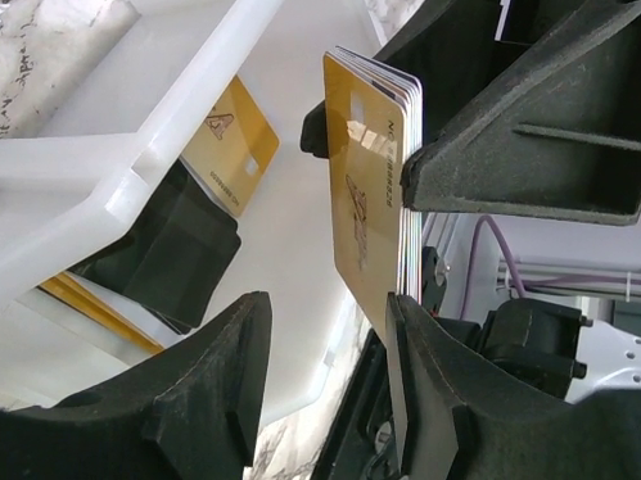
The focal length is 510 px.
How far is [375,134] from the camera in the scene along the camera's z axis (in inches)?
5.28

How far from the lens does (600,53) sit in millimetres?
135

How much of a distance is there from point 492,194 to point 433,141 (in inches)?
1.02

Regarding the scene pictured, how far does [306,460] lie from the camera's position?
34.1 centimetres

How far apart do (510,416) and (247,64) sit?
0.227m

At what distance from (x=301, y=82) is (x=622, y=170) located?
152 millimetres

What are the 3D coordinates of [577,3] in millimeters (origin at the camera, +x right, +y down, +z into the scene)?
(87, -81, 165)

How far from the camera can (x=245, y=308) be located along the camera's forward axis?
128mm

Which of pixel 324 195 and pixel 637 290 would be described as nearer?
pixel 324 195

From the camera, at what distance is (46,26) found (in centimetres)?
17.9

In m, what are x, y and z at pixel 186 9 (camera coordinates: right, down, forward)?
(-0.049, -0.084, 0.186)

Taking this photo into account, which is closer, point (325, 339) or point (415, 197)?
point (415, 197)

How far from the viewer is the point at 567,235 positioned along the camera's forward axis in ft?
2.272

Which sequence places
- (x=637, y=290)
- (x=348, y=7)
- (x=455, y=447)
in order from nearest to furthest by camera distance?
(x=455, y=447) < (x=348, y=7) < (x=637, y=290)

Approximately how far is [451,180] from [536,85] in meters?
0.034

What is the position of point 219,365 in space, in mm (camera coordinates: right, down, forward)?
(-20, 24, 99)

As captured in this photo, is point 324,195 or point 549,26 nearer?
point 549,26

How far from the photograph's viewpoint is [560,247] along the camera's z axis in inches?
28.14

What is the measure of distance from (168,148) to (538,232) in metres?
0.680

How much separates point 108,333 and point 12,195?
0.071 m

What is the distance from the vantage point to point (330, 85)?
15.7 centimetres

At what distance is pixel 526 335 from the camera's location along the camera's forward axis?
385mm

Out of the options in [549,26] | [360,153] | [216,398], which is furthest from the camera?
[549,26]
